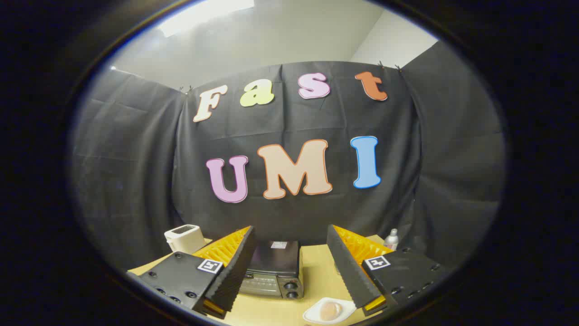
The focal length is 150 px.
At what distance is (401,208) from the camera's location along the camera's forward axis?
0.69 metres

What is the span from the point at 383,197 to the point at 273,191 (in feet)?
1.97

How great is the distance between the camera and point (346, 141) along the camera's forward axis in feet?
2.36

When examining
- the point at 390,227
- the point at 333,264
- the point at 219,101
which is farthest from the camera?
the point at 219,101

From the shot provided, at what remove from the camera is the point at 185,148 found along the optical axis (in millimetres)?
844

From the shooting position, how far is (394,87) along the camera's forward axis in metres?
0.68

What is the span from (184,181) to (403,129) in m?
1.46

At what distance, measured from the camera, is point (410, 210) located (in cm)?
69.0

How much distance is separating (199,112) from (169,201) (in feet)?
2.54

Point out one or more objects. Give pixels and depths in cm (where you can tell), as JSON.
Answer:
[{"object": "small clear bottle", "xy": [391, 239]}, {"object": "white pop-up toaster", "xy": [184, 237], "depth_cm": 49.0}, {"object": "white dish", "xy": [316, 314]}, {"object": "dark toaster oven", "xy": [275, 270], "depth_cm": 29.2}, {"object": "wooden table", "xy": [319, 276], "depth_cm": 43.3}]

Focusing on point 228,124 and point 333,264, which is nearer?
point 333,264

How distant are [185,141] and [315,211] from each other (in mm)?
1026

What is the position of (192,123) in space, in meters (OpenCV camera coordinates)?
(-0.741, -0.386, 0.863)

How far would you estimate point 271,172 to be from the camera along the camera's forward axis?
2.467 ft

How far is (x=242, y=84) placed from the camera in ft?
2.74

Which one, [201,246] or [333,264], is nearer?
[333,264]

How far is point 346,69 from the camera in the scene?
0.73 m

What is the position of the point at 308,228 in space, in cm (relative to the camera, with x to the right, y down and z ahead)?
(8.2, 36.7, 73.2)
